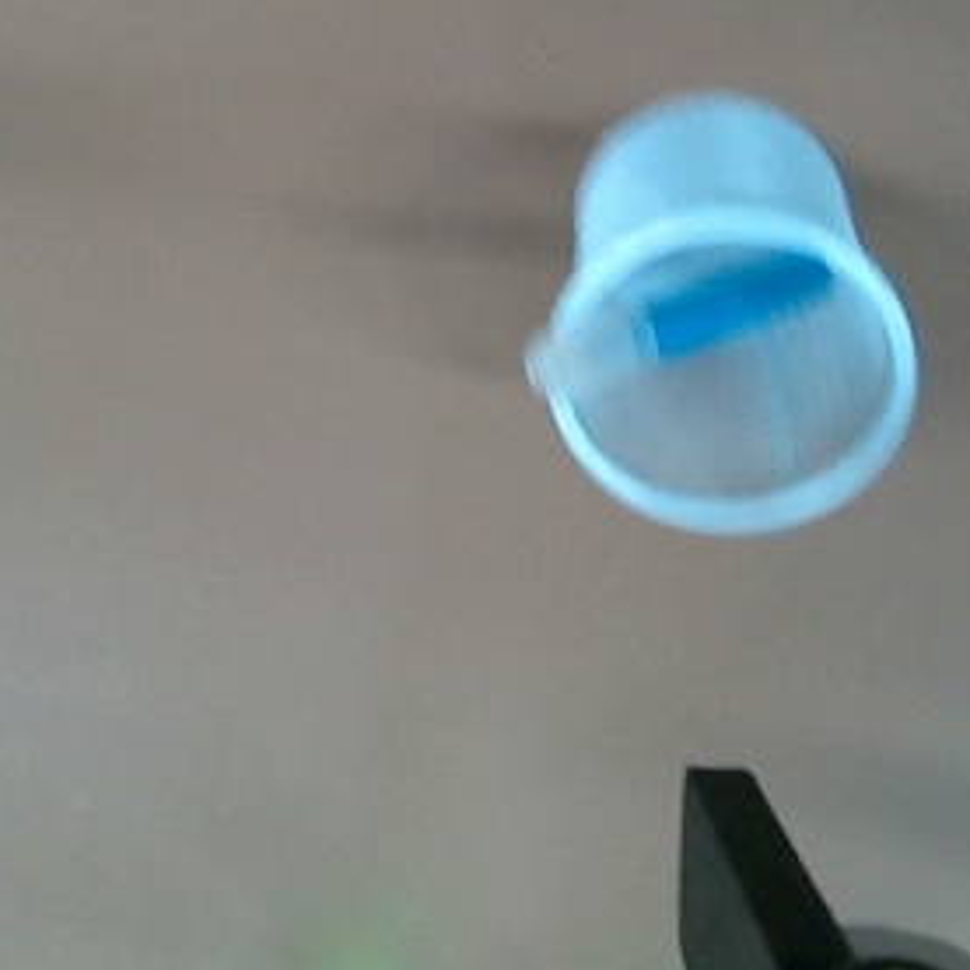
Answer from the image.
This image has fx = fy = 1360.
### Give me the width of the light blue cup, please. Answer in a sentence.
It measures about 8.6cm.

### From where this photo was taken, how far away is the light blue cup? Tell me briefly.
Looks like 35.6cm.

